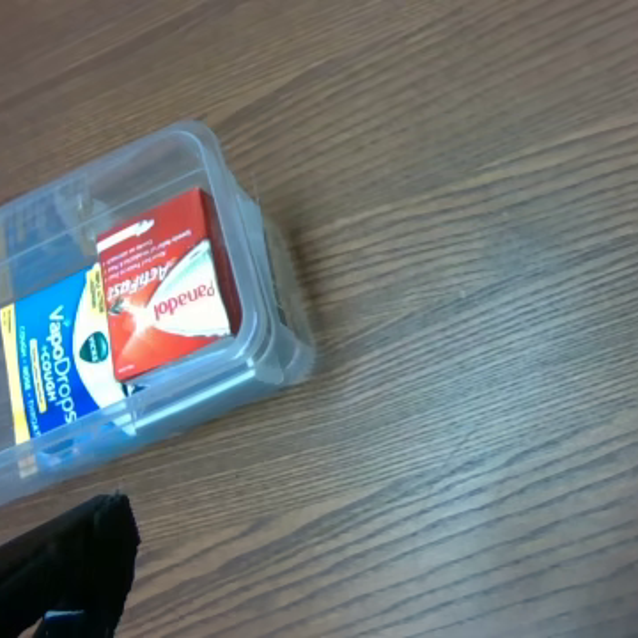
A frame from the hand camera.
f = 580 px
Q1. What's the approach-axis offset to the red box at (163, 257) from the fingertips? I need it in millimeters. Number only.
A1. 214

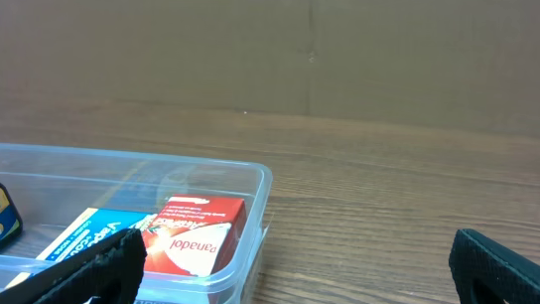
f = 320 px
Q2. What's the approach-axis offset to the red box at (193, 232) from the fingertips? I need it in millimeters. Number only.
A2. 123

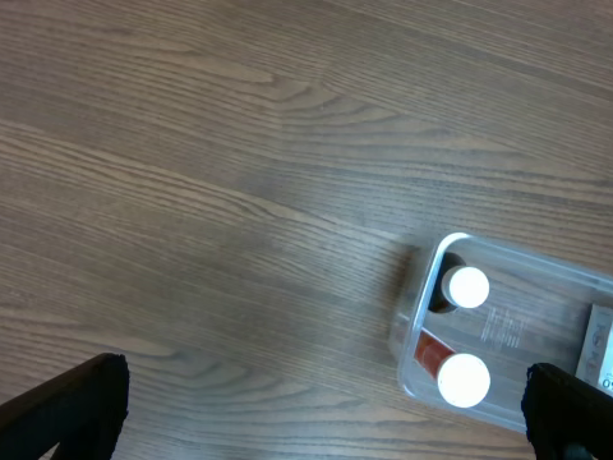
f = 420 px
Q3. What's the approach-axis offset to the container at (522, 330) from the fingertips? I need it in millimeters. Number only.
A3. 258

